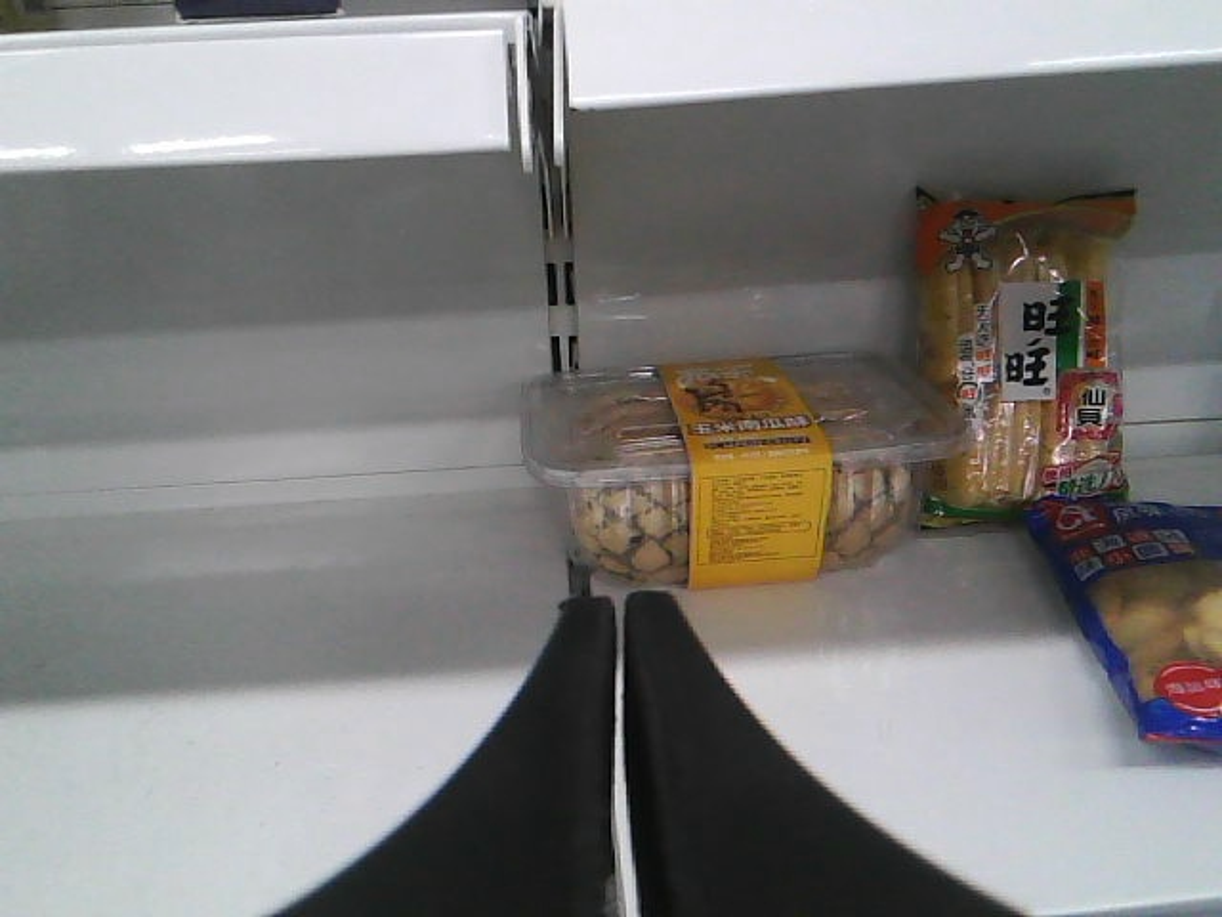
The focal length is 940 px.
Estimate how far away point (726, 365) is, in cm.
59.2
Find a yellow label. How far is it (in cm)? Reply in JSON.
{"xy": [757, 444], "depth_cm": 48.1}
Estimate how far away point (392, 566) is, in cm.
57.1
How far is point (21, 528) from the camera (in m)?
0.637
